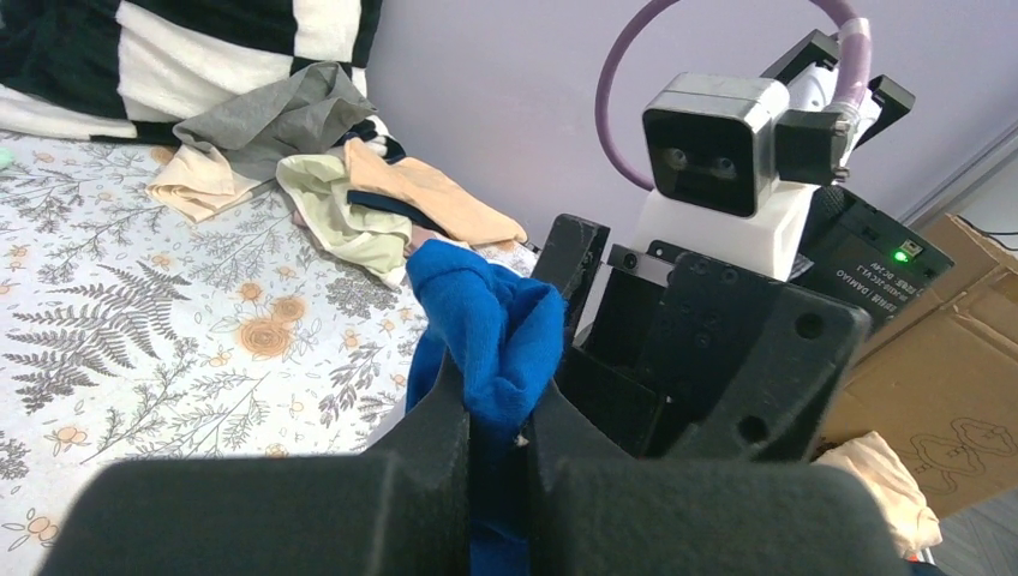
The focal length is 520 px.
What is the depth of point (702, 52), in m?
0.635
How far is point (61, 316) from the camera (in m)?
0.397
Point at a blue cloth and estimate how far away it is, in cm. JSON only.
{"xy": [372, 201], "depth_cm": 57.4}
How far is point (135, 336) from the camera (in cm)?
41.2
